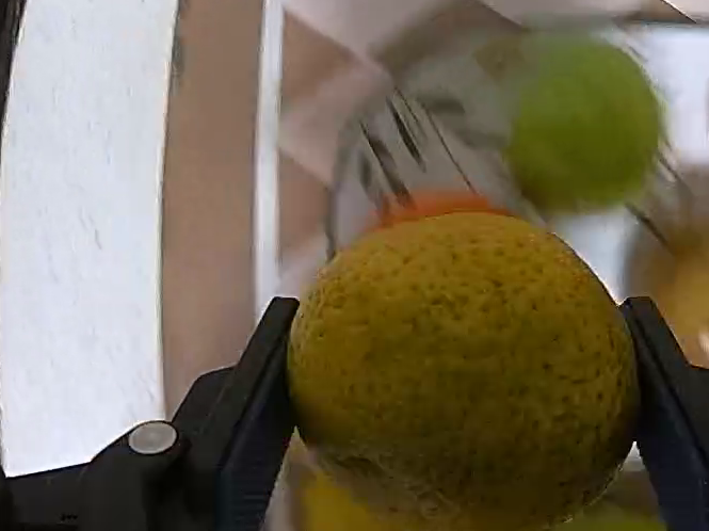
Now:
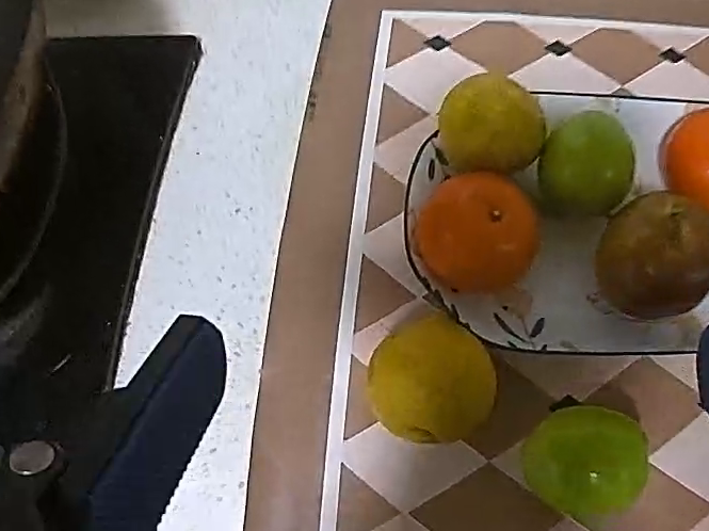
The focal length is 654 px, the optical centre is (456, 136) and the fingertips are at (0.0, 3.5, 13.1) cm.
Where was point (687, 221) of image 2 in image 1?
out of view
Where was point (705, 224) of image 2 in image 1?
out of view
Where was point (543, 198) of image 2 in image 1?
[534, 180]
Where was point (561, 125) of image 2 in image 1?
[558, 76]
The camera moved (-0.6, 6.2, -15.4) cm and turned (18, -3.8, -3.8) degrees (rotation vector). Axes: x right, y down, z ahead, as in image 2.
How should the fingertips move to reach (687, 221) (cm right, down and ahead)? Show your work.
Same point in image 1: out of view, so can't triangulate
Depth by eye ≈ 31.0 cm
Right of the camera ≈ 11.5 cm
Down from the camera ≈ 4.2 cm
Offset = (right, down, depth) - fingertips = (11.5, 4.2, 31.0) - (0.0, 3.5, 13.1) = (11.5, 0.7, 17.9) cm
Between the fingers? no
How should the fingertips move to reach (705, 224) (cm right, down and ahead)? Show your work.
Same point in image 1: out of view, so can't triangulate
Depth by eye ≈ 31.2 cm
Right of the camera ≈ 12.6 cm
Down from the camera ≈ 4.4 cm
Offset = (right, down, depth) - fingertips = (12.6, 4.4, 31.2) - (0.0, 3.5, 13.1) = (12.6, 0.9, 18.1) cm
Between the fingers? no
